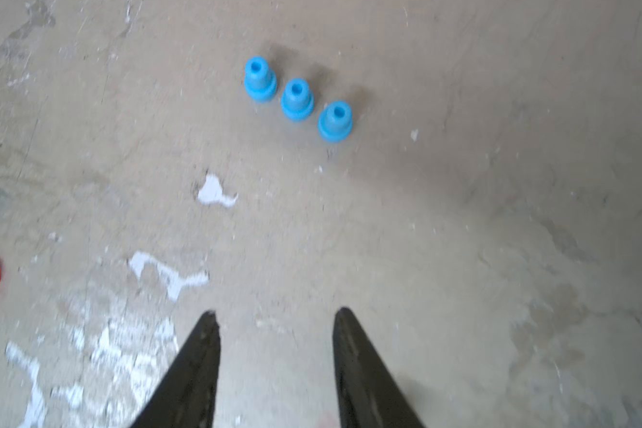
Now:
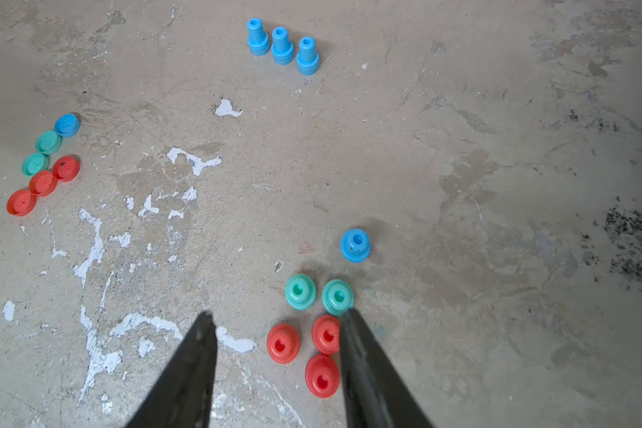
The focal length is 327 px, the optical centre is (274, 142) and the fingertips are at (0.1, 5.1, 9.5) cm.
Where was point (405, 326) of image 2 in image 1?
out of view
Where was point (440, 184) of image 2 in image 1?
[511, 335]
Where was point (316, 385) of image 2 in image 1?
out of view
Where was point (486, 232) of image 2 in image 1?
[566, 411]
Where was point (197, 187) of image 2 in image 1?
[174, 319]
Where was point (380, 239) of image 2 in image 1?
[426, 415]
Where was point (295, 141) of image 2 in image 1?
[314, 254]
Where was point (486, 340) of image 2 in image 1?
out of view
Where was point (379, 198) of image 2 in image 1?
[427, 352]
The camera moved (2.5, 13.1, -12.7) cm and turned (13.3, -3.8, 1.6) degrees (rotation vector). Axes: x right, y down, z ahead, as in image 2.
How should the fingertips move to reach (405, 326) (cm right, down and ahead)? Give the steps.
Same point in image 1: out of view, so can't triangulate
Depth by eye ≈ 26.4 cm
Right of the camera ≈ 10.6 cm
Down from the camera ≈ 13.9 cm
Offset = (right, down, depth) - fingertips = (10.6, 13.9, 26.4) - (0.1, 5.1, 9.5) = (10.5, 8.8, 16.9) cm
Between the fingers? no
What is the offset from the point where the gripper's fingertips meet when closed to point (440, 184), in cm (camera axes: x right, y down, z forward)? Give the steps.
Same point in image 1: (511, 335)
Lens distortion: small
With the camera's turn undone = (511, 335) rotated by (-13.3, 3.8, -1.6) degrees = (607, 464)
Parallax in y = 464 - 184 = 280 px
Pixels from centre = 464 - 142 = 322 px
Depth = (focal length · move down - pixels from centre · move ahead) / parallax = (327 · 13.1 - 322 · (-12.7)) / 280 = (4283.7 - (-4089.4)) / 280 = 8373.1 / 280 = 29.9 cm
Right of the camera ≈ 15.2 cm
Down from the camera ≈ 3.6 cm
Offset = (right, down, depth) - fingertips = (15.2, 3.6, 29.9) - (0.1, 5.1, 9.5) = (15.1, -1.5, 20.4) cm
Between the fingers? no
